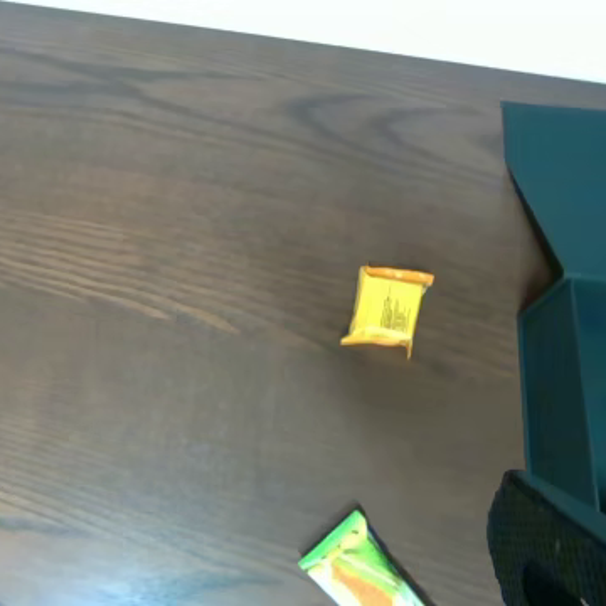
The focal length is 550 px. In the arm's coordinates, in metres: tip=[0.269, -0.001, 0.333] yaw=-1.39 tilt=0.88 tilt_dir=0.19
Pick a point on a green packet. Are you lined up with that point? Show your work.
Green packet: pixel (349, 564)
Going straight down, the gripper lands at: (236, 535)
Error right in the picture ~ 0.080 m
Error up in the picture ~ -0.020 m
Picture right, in the arm's axes = (cos(yaw), sin(yaw)) = (cos(-1.39), sin(-1.39)) = (0.180, -0.984)
Picture up, in the arm's axes = (-sin(yaw), cos(yaw)) = (0.984, 0.180)
Move = error right * picture right + error up * picture up = 0.080 * (0.180, -0.984) + (-0.020) * (0.984, 0.180) = (-0.005, -0.082) m
Goal = tip + move = (0.269, -0.001) + (-0.005, -0.082) = (0.264, -0.083) m
Distance to move = sqrt((-0.005)**2 + (-0.082)**2) = 0.082 m
Lined up (within 0.02 m)? 0.082 >= 0.02, so no
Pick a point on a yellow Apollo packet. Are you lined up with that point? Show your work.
Yellow Apollo packet: pixel (389, 287)
Going straight down, the gripper lands at: (236, 535)
Error right in the picture ~ 0.128 m
Error up in the picture ~ 0.191 m
Picture right, in the arm's axes = (cos(yaw), sin(yaw)) = (cos(-1.39), sin(-1.39)) = (0.180, -0.984)
Picture up, in the arm's axes = (-sin(yaw), cos(yaw)) = (0.984, 0.180)
Move = error right * picture right + error up * picture up = 0.128 * (0.180, -0.984) + 0.191 * (0.984, 0.180) = (0.211, -0.092) m
Goal = tip + move = (0.269, -0.001) + (0.211, -0.092) = (0.480, -0.093) m
Distance to move = sqrt(0.211**2 + (-0.092)**2) = 0.230 m
Lined up (within 0.02 m)? 0.230 >= 0.02, so no
